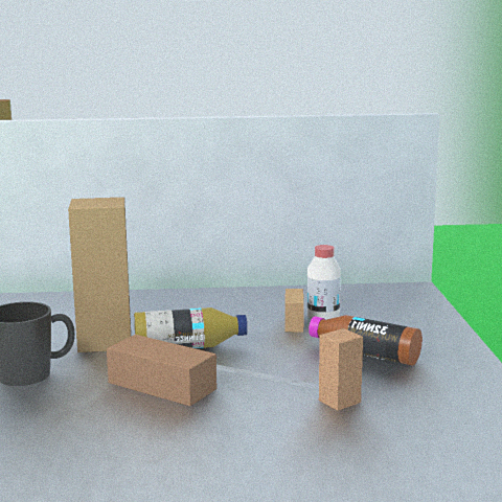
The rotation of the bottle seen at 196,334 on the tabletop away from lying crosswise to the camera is 10 deg.
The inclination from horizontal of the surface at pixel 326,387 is 90 deg.
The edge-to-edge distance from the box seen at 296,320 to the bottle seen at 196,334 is 67 millimetres.
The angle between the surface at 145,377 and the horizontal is 90 deg.
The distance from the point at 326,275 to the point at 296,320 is 87 millimetres.
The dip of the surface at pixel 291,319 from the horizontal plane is 90 deg.
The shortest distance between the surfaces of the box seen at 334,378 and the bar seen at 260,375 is 6 millimetres.
